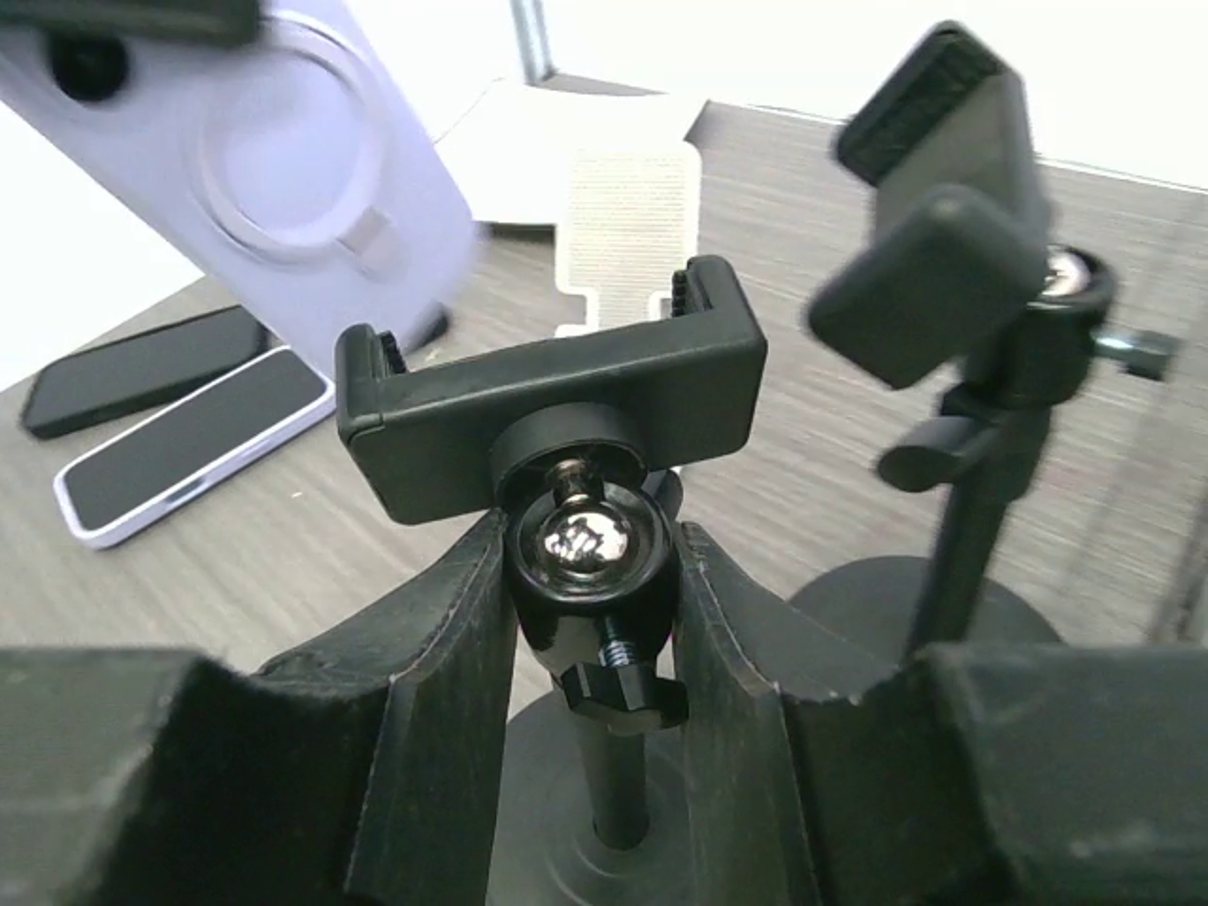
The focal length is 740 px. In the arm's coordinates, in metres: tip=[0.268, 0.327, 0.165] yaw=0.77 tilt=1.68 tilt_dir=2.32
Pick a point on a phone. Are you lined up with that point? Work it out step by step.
Phone: at (161, 463)
Where the gripper would land if lowered vertically: (593, 541)
Offset right in the image ~ -0.264 m
Offset up in the image ~ 0.189 m
Image right, in the arm's axes = (cos(yaw), sin(yaw)) = (cos(0.77), sin(0.77)) = (0.718, 0.696)
Image up, in the arm's axes = (-sin(yaw), cos(yaw)) = (-0.696, 0.718)
Move = offset right * image right + offset up * image up = -0.264 * (0.718, 0.696) + 0.189 * (-0.696, 0.718) = (-0.321, -0.048) m
Target = tip + move = (0.268, 0.327) + (-0.321, -0.048) = (-0.053, 0.279) m
Distance to move = sqrt((-0.321)**2 + (-0.048)**2) = 0.325 m
Lined up (within 0.02 m)? 0.325 >= 0.02, so no
